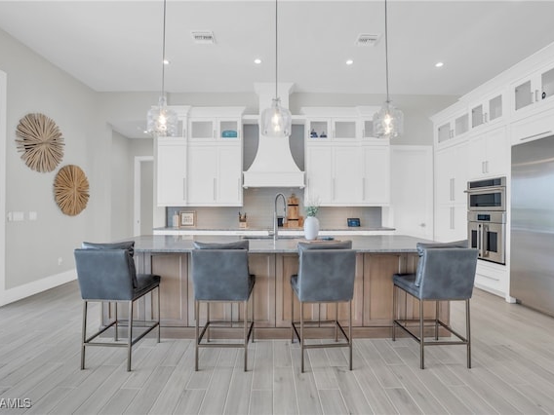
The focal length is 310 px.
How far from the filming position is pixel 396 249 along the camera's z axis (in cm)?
249

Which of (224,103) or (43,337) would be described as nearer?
(43,337)

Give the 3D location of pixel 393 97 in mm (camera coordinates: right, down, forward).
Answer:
(2139, -2012, 5612)

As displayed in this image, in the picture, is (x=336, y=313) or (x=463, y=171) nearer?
(x=336, y=313)

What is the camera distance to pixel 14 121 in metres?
3.83

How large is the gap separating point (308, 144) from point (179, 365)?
3.89 metres

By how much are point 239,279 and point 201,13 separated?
9.21ft

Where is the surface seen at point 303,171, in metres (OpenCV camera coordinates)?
(0.45, -0.60, 5.17)

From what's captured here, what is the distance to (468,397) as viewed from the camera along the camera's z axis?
1957 mm

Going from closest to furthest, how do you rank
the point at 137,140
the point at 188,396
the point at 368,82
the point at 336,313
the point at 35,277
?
the point at 188,396
the point at 336,313
the point at 35,277
the point at 368,82
the point at 137,140

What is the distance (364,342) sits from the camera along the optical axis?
276cm

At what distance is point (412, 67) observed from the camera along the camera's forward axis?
4475 millimetres

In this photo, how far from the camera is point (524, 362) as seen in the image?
239 centimetres

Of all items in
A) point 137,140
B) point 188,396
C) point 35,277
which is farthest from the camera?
point 137,140

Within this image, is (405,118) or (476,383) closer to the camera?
(476,383)

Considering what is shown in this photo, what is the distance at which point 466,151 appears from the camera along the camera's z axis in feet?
15.5

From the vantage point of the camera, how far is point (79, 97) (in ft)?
16.6

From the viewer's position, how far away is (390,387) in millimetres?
2069

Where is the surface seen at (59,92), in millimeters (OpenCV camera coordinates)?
(-3291, -1753, 4627)

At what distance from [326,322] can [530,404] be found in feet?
4.70

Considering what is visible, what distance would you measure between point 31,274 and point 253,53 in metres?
4.20

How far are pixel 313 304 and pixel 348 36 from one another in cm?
311

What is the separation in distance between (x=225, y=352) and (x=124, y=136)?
6.08 m
